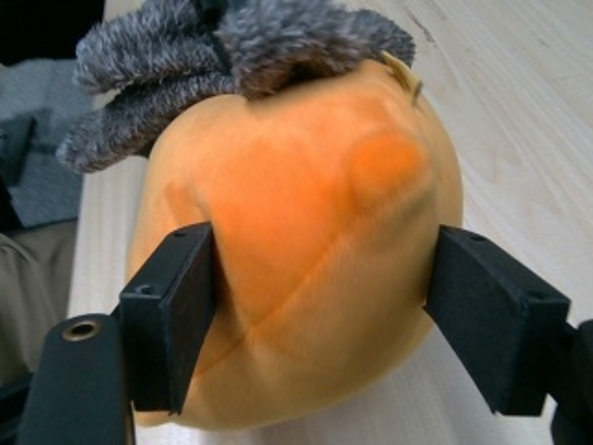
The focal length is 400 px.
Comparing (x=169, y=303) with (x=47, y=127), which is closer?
(x=169, y=303)

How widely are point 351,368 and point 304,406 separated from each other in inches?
0.59

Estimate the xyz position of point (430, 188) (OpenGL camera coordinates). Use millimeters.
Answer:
(29, 7, -88)

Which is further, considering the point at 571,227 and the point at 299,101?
the point at 571,227

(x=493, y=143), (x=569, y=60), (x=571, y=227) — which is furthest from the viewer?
(x=569, y=60)

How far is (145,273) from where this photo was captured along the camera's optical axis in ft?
0.23

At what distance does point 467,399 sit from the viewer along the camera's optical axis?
0.543ft

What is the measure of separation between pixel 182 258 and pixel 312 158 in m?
0.03

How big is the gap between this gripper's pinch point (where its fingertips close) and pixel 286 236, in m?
0.03

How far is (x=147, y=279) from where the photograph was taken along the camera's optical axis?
7.0cm

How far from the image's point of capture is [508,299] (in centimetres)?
7.2

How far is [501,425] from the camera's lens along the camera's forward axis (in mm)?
160

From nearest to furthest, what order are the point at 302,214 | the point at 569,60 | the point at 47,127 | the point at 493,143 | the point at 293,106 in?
1. the point at 302,214
2. the point at 293,106
3. the point at 493,143
4. the point at 569,60
5. the point at 47,127

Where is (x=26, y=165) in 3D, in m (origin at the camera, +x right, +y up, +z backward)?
(-0.807, 0.169, -1.171)

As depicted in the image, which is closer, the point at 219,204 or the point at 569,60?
the point at 219,204

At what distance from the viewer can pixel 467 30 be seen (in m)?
0.33

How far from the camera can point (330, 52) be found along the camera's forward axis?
0.11 meters

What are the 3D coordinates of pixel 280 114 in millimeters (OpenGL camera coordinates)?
(-4, 28, -104)

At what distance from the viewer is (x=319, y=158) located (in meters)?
0.09

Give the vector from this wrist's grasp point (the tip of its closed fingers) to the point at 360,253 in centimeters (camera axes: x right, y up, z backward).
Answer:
(0.8, 0.0, 2.7)

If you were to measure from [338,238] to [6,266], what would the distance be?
306mm

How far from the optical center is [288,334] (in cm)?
8.8

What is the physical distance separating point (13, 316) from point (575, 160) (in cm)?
38.3

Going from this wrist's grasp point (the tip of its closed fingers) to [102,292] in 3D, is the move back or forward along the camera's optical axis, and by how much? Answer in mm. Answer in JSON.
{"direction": "forward", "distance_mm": 83}

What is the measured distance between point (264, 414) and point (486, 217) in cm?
17.2

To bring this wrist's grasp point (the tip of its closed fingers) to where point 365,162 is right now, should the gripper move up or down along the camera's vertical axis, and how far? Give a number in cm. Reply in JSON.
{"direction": "up", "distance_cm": 1.9}

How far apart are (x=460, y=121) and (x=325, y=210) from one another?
21.0 centimetres
